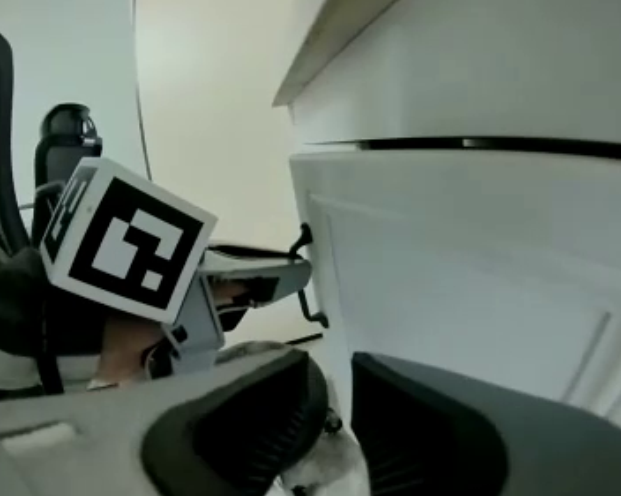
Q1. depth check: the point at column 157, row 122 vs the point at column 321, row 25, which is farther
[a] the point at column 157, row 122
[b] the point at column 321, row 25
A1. [a] the point at column 157, row 122

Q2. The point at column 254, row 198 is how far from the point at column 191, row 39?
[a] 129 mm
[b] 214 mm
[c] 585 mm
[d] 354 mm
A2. [c] 585 mm

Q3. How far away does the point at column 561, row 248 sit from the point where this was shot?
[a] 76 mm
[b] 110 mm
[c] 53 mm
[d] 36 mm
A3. [a] 76 mm

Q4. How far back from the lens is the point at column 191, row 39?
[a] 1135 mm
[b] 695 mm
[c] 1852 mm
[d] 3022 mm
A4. [b] 695 mm

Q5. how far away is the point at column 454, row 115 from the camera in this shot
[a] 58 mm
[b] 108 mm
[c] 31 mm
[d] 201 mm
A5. [b] 108 mm

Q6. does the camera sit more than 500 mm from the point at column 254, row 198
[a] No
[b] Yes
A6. [b] Yes

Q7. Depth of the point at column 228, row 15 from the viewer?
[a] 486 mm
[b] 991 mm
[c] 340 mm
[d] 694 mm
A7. [d] 694 mm

